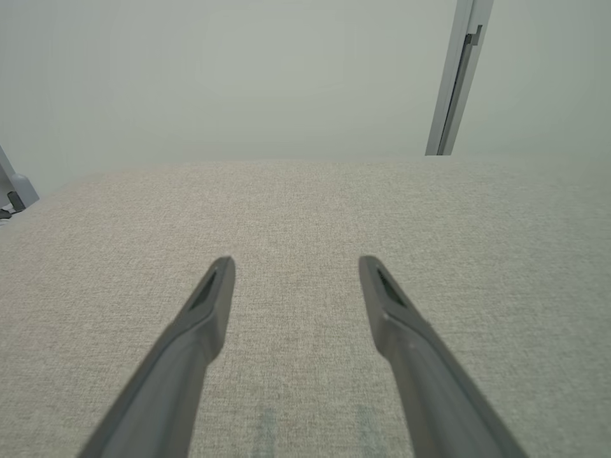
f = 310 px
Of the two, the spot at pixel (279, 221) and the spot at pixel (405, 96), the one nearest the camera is the spot at pixel (279, 221).
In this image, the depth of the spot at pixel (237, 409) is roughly fifteen centimetres.
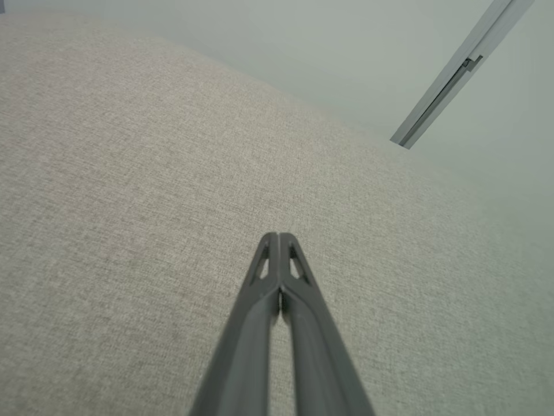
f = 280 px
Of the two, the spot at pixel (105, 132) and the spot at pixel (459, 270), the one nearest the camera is the spot at pixel (105, 132).
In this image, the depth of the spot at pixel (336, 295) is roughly seventeen centimetres.
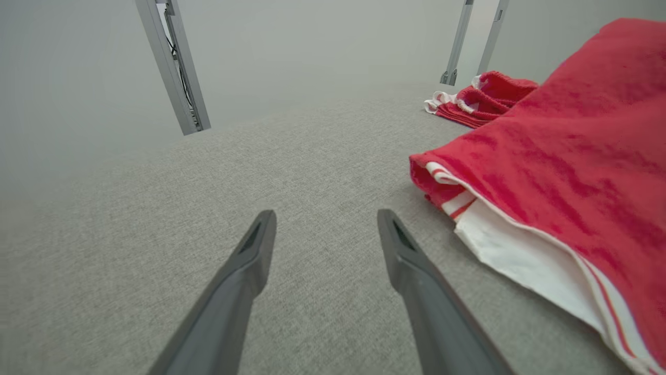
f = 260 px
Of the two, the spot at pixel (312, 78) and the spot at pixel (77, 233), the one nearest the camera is the spot at pixel (77, 233).
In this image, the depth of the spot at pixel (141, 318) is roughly twelve centimetres.
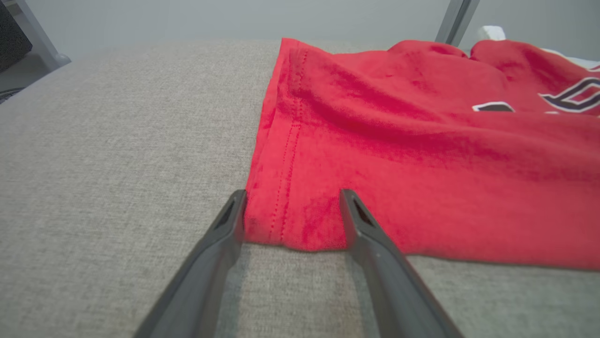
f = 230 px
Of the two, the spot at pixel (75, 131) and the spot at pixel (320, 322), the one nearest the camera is the spot at pixel (320, 322).
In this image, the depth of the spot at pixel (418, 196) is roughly eleven centimetres.
